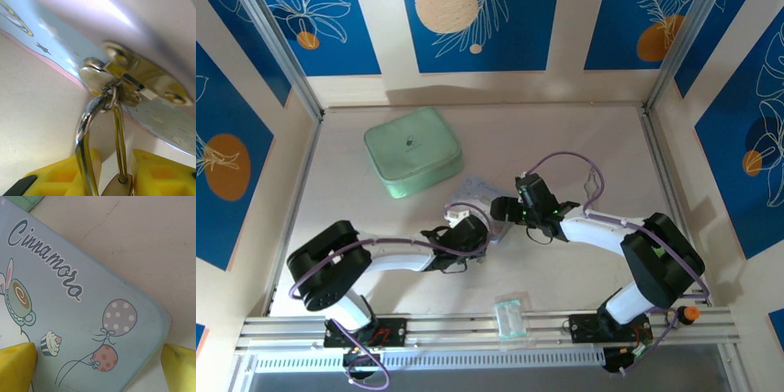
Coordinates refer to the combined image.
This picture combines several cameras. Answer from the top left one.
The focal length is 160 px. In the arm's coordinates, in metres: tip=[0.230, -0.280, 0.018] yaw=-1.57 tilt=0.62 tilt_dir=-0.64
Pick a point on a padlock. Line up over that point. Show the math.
Padlock: at (119, 184)
Where the gripper would land: (114, 157)
Error right in the image ≈ -0.004 m
Error up in the image ≈ -0.008 m
Image right, in the arm's axes = (cos(yaw), sin(yaw)) = (cos(-1.57), sin(-1.57)) = (0.001, -1.000)
Image up, in the arm's axes = (-sin(yaw), cos(yaw)) = (1.000, 0.001)
Move = error right * image right + error up * image up = -0.004 * (0.001, -1.000) + (-0.008) * (1.000, 0.001) = (-0.008, 0.004) m
Target = tip + move = (0.230, -0.280) + (-0.008, 0.004) = (0.222, -0.276) m
Length of the move = sqrt((-0.008)^2 + 0.004^2) = 0.009 m
Lined up before the move (within 0.02 m)? 0.009 < 0.02, so yes
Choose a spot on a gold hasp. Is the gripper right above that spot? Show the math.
Gold hasp: at (144, 81)
Where the gripper would land: (114, 157)
Error right in the image ≈ -0.009 m, ignoring height (the point only appears right of the landing spot because of the viewpoint)
Error up in the image ≈ 0.038 m
Image right, in the arm's axes = (cos(yaw), sin(yaw)) = (cos(-1.57), sin(-1.57)) = (0.001, -1.000)
Image up, in the arm's axes = (-sin(yaw), cos(yaw)) = (1.000, 0.001)
Move = error right * image right + error up * image up = -0.009 * (0.001, -1.000) + 0.038 * (1.000, 0.001) = (0.038, 0.009) m
Target = tip + move = (0.230, -0.280) + (0.038, 0.009) = (0.268, -0.271) m
Length of the move = sqrt(0.038^2 + 0.009^2) = 0.039 m
Lined up (within 0.02 m)? 0.039 >= 0.02, so no
